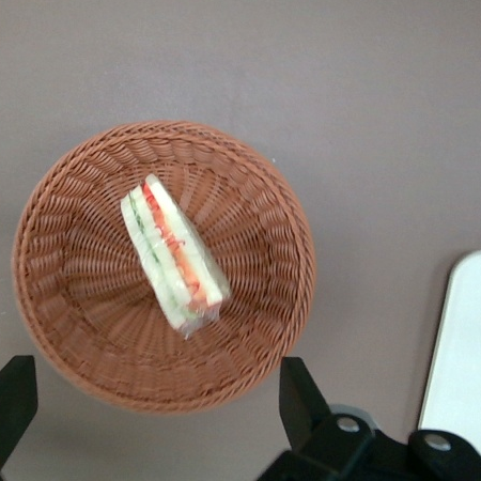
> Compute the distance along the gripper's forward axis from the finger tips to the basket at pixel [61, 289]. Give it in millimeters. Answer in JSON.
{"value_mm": 274}
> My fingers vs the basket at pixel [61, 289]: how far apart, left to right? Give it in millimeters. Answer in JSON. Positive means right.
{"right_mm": -126}
